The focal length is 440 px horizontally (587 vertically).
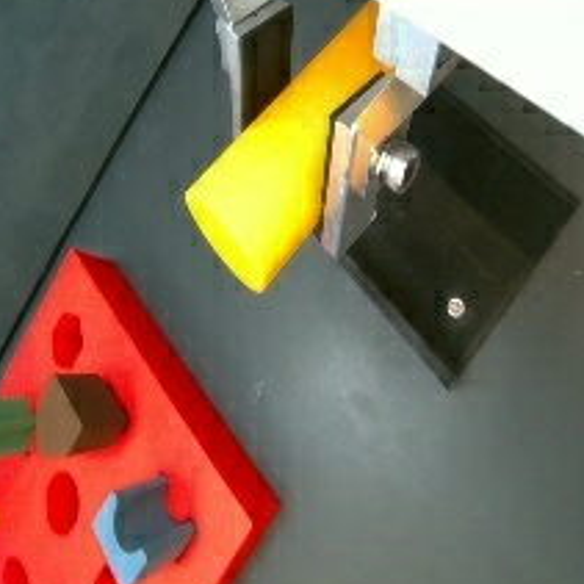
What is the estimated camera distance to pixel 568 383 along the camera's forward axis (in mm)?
268

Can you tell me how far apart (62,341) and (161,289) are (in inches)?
3.55

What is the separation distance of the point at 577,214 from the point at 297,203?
0.736 ft

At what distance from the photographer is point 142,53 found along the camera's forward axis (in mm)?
389

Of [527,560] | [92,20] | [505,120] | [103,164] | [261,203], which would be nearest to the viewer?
[261,203]

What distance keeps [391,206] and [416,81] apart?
206 mm

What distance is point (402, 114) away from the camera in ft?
0.381

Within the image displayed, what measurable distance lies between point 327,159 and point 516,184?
18.1cm

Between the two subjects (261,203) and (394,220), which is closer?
(261,203)

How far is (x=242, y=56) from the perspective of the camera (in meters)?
0.135

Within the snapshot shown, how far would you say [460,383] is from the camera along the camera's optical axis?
0.289 m

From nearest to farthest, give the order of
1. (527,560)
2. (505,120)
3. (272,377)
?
(527,560)
(505,120)
(272,377)

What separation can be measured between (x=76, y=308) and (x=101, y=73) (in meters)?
0.166

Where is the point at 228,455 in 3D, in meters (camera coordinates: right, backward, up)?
(-0.046, -0.316, -0.089)

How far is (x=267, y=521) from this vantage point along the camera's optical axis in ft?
1.013

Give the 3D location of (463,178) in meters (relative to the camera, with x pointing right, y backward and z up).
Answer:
(0.112, -0.286, 0.056)

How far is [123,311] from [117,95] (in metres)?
0.160

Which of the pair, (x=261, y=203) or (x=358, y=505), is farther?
(x=358, y=505)

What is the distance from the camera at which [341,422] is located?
1.030 ft

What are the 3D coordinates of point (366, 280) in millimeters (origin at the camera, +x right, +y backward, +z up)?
(44, -260, 5)

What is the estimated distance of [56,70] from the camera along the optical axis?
37.4 centimetres

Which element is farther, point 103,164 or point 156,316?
point 103,164

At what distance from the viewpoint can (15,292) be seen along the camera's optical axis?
427 mm
